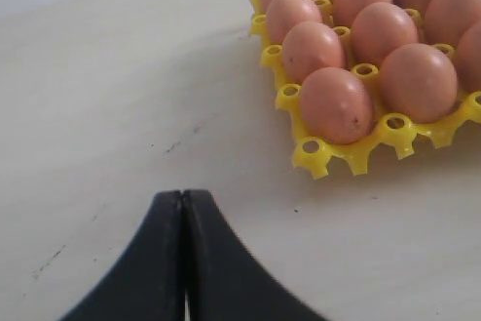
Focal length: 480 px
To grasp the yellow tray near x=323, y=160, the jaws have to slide right.
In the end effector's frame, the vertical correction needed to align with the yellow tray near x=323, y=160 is 60 mm down.
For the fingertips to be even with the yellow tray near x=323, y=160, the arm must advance 148 mm.
